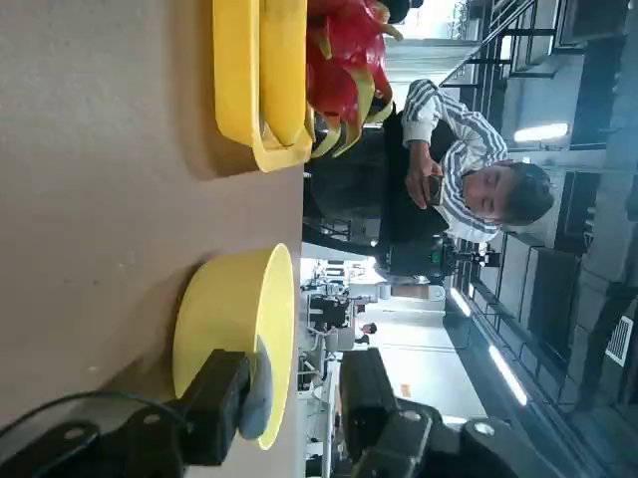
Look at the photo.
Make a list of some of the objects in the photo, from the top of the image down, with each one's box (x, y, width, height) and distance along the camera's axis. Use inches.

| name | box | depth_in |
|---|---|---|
| yellow bowl | [212, 0, 100, 172] | 10.9 |
| red dragon fruit | [307, 0, 96, 157] | 12.8 |
| yellow bowl | [172, 244, 122, 206] | 7.4 |

